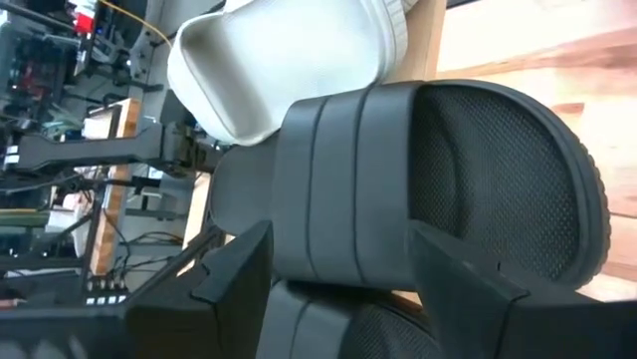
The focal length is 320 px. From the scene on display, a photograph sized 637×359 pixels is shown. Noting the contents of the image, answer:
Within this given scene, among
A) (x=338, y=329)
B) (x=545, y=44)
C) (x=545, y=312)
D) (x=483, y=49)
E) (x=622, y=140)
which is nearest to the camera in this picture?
(x=545, y=312)

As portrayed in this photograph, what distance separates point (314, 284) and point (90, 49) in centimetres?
429.9

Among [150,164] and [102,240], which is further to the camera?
[102,240]

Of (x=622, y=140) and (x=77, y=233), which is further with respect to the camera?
(x=77, y=233)

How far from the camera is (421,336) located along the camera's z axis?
0.146 meters

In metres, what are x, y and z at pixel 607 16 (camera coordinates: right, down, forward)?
(0.236, -0.129, 0.260)

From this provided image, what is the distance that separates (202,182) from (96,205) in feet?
3.371

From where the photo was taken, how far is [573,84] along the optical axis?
26.9 centimetres

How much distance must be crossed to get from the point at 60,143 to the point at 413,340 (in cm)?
68.2

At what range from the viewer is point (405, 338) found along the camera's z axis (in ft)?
0.487

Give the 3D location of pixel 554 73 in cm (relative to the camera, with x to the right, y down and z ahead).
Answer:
(20.8, -9.0, 28.0)

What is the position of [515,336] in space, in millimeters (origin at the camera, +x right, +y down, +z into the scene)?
(36, 29, 57)

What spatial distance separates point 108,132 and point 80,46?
105.29 inches

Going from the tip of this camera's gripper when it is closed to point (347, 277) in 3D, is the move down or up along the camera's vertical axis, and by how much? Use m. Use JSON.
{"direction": "down", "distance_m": 0.030}

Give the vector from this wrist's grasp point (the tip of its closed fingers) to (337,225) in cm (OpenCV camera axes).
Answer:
(0.0, 0.6, 5.2)

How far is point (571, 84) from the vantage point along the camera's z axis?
27.0cm

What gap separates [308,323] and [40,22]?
4.800m

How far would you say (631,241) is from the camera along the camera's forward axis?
0.229 metres

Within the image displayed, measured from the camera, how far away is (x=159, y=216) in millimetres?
2649

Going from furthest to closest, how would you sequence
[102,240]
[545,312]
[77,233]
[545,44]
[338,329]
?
[77,233] > [102,240] > [545,44] > [338,329] > [545,312]

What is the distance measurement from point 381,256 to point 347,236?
1.9cm

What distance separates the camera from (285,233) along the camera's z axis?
17.8 cm

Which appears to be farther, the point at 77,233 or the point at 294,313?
the point at 77,233

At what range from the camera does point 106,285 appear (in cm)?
147.9

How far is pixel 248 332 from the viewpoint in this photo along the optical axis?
0.079 meters

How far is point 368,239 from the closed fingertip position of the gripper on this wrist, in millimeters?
46

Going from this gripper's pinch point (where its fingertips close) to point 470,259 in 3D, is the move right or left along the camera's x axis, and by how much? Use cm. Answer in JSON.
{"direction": "right", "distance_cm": 2.5}
